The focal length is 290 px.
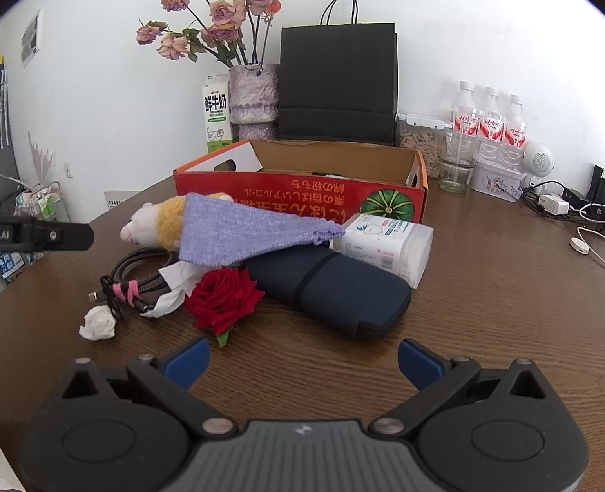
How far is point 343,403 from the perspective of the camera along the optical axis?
160mm

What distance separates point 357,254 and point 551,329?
8.25 inches

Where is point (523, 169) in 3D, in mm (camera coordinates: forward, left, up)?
(514, -507, 191)

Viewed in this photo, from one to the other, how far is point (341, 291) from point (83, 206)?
167.2 cm

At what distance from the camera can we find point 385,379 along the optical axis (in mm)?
174

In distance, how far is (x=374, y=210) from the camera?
0.310 m

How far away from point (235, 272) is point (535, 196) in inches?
26.09

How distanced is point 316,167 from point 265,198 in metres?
0.228

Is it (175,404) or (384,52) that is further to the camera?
(384,52)

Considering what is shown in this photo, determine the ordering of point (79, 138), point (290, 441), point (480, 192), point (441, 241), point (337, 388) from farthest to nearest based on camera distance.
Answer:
point (79, 138) → point (480, 192) → point (441, 241) → point (337, 388) → point (290, 441)

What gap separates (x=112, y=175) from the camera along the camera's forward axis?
1.076 metres

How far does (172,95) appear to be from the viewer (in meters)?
0.798

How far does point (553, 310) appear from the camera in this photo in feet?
0.700

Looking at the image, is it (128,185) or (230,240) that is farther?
(128,185)

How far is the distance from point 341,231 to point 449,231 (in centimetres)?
19.6

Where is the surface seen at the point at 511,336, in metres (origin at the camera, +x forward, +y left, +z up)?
(0.194, -0.180, -0.073)

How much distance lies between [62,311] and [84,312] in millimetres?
37

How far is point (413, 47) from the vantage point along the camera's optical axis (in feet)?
1.720

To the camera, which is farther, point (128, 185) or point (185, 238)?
point (128, 185)

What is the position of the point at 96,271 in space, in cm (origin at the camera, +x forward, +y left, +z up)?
(29.4, 25.4, -2.5)

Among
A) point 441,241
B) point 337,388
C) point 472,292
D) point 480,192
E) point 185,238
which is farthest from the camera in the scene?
point 480,192

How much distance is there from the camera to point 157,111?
845 mm

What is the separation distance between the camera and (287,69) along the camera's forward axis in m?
0.560
